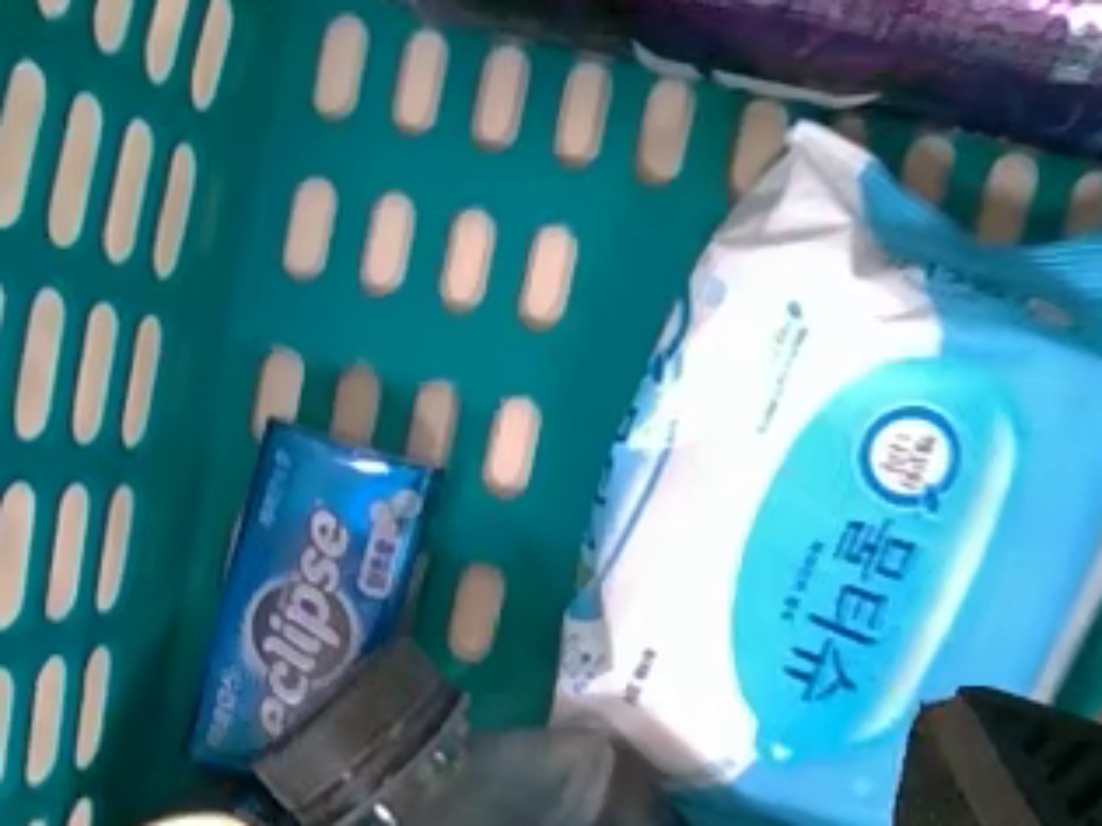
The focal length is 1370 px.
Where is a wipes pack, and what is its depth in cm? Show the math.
Pixel: (890, 470)
Opposite edges: (641, 396), (1088, 620)
Size in pixels = √((1088 − 641)² + (620 − 396)²) = 500 px
Real size ≈ 9.5 cm
Depth = focal length × real size / size in pixels = 1370 × 9.5 / 500 = 26.0 cm
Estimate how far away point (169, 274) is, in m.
0.268
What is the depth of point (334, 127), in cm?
29.3
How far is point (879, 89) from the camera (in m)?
0.250
